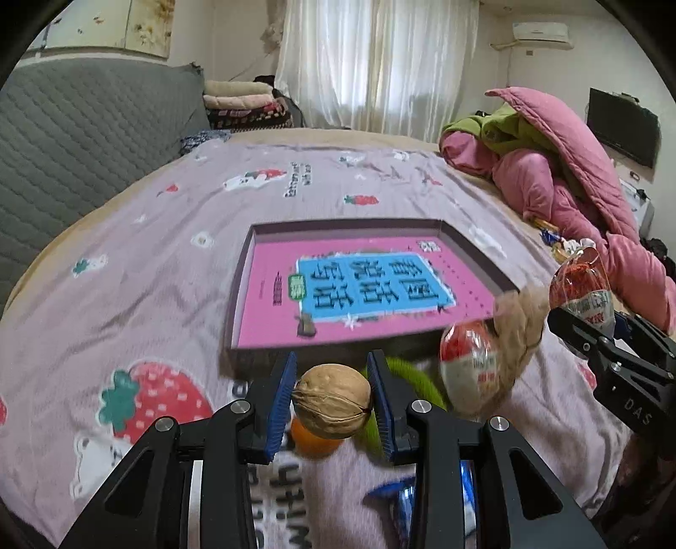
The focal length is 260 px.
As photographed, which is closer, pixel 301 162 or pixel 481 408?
pixel 481 408

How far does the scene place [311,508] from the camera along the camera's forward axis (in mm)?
122

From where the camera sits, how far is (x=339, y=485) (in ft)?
0.450

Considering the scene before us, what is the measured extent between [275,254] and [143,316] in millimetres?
187

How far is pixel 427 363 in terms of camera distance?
8.36 inches

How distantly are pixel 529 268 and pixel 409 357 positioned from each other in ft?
1.056

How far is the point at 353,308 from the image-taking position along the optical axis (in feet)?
0.851

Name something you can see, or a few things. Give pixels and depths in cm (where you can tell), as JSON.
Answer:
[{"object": "shallow dark box", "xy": [243, 279], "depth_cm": 27.2}, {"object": "blue packet", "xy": [406, 501], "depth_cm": 10.8}, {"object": "beige pouch", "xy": [522, 321], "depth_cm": 16.6}, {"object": "grey headboard", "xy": [64, 148]}, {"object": "brown walnut", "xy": [332, 401], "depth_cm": 9.1}]

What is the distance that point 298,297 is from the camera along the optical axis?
0.273 metres

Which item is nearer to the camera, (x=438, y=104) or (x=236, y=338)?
(x=236, y=338)

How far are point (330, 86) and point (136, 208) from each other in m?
2.499

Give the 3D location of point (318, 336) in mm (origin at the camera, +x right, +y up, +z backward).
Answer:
(-14, -42, -230)

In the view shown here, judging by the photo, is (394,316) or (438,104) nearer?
(394,316)

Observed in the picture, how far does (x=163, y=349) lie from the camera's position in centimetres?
20.3

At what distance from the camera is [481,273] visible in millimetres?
308

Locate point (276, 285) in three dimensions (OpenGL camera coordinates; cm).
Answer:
(-6.4, 0.5, -28.7)

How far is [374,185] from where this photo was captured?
1.921ft

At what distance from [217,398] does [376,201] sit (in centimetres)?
46.4
